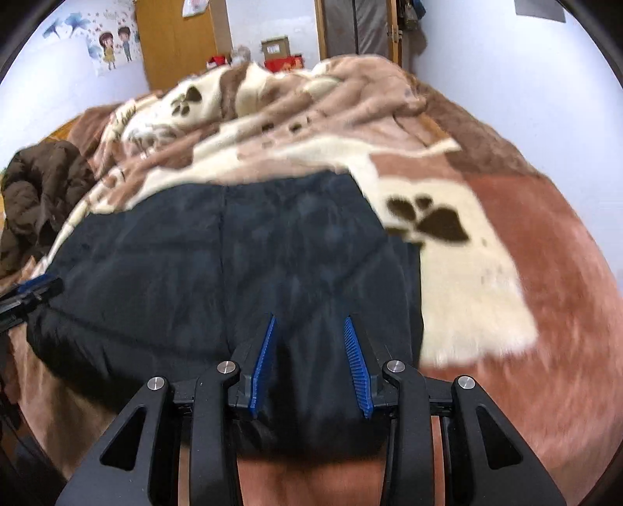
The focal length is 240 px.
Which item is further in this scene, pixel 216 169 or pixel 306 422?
pixel 216 169

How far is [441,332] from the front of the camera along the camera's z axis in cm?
18.9

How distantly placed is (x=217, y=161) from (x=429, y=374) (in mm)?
556

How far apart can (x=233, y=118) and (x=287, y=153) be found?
1.034 ft

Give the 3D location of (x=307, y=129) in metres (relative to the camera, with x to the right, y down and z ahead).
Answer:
(-0.005, -0.276, 0.449)

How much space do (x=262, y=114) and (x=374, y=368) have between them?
0.599m

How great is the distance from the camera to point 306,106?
0.505m

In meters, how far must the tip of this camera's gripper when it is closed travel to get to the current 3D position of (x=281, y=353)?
0.024

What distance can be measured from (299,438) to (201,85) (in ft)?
2.670

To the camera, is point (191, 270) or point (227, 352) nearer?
point (227, 352)

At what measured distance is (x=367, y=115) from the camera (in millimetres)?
472

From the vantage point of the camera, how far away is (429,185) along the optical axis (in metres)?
0.313

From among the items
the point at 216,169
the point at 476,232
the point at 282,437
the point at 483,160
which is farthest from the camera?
the point at 216,169

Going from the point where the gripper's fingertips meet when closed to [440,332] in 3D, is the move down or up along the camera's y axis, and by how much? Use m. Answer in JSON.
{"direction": "down", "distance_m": 0.029}

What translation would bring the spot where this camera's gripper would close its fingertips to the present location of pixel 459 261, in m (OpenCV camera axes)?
(0.162, -0.036, 0.095)

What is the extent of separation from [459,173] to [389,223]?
0.174 m

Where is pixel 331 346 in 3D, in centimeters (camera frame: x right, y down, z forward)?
(1.3, 4.9, 13.2)

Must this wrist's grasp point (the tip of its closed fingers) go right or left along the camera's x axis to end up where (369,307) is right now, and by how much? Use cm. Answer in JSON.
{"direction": "right", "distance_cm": 3.8}

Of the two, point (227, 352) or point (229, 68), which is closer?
point (227, 352)

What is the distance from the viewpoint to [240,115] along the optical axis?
1.839ft

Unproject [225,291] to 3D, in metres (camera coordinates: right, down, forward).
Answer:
(-0.054, 0.020, 0.148)

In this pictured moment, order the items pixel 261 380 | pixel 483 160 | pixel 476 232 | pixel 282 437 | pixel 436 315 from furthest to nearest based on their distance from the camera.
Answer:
pixel 483 160 → pixel 476 232 → pixel 436 315 → pixel 282 437 → pixel 261 380

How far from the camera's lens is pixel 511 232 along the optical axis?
0.215 m

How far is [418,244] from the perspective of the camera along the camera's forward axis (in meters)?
0.256

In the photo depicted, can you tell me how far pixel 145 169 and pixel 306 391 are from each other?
711 millimetres

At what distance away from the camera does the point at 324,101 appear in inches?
19.56

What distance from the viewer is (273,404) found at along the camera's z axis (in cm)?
11.5
